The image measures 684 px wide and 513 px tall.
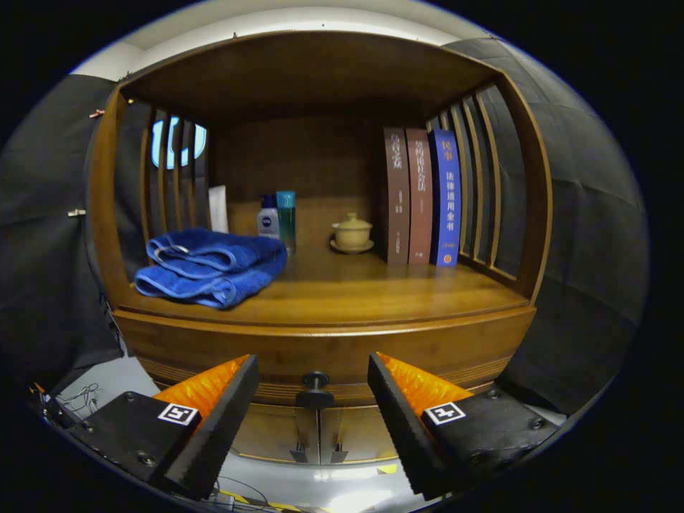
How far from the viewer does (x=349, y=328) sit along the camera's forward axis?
201 mm

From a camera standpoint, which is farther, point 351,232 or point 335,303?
point 351,232

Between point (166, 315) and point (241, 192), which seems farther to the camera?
point (241, 192)

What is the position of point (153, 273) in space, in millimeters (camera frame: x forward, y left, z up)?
(225, 238, -22)

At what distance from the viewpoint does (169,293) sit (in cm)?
21.4

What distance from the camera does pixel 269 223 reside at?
467mm

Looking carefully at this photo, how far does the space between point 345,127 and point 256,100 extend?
21.9 cm

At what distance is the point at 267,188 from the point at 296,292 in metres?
0.346

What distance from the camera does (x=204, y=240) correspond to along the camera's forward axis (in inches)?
12.19

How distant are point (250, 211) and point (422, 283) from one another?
42.0 centimetres

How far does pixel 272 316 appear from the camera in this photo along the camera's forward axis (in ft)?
0.692

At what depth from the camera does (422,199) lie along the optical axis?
1.185 feet

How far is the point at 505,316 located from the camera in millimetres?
202

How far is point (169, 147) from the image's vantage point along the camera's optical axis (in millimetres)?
305

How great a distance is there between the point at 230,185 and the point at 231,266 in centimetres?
35.6

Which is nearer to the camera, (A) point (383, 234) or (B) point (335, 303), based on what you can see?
(B) point (335, 303)

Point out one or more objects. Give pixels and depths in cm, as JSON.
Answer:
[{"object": "wooden countertop", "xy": [381, 288], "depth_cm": 28.2}, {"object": "saucer", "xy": [352, 250], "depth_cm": 45.0}, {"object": "dark round knob", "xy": [315, 382], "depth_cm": 19.4}, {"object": "folded blue towel", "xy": [210, 267], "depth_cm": 24.5}]

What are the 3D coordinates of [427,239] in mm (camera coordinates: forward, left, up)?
(381, -146, 34)
